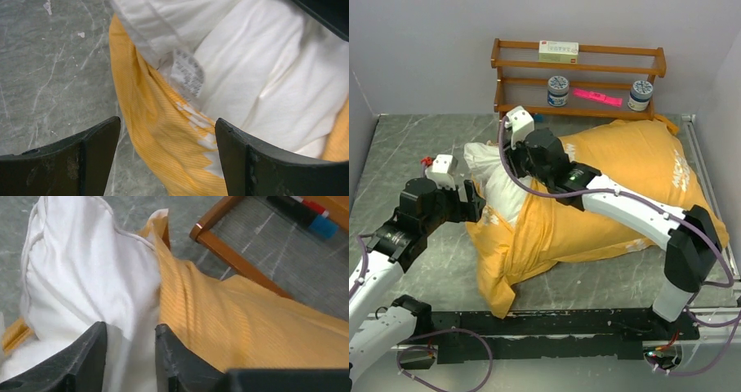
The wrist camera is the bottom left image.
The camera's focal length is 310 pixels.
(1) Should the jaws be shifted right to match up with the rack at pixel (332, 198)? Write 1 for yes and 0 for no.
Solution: 1
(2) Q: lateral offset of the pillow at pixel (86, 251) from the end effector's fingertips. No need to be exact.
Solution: 1 inch to the left
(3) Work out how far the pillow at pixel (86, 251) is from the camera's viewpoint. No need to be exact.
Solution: 7 inches
